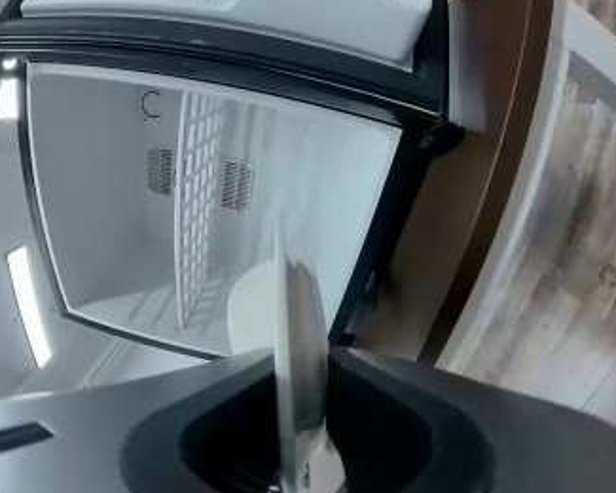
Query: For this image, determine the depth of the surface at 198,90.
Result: 23.4 cm
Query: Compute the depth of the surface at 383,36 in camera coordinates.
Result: 17.1 cm
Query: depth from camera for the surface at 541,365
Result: 77.4 cm
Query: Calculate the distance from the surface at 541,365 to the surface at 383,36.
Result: 110.2 cm
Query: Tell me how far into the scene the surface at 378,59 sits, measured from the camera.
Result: 19.1 cm
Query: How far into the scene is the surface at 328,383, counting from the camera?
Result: 10.3 cm
